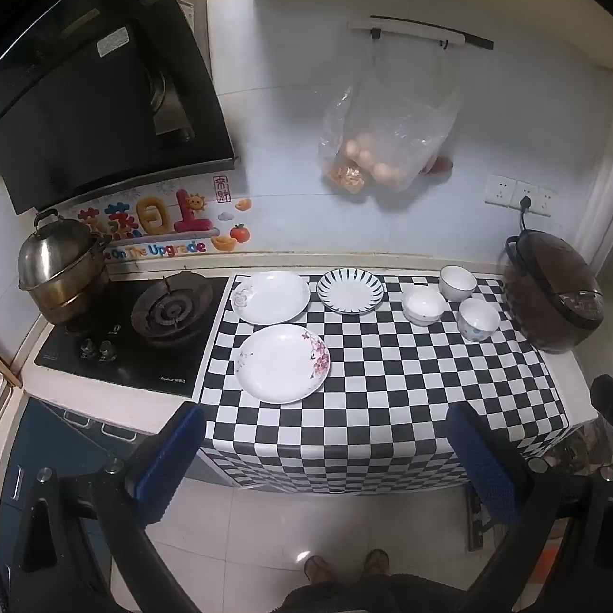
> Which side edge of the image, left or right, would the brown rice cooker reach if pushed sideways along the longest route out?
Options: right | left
left
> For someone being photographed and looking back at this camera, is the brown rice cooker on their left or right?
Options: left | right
left
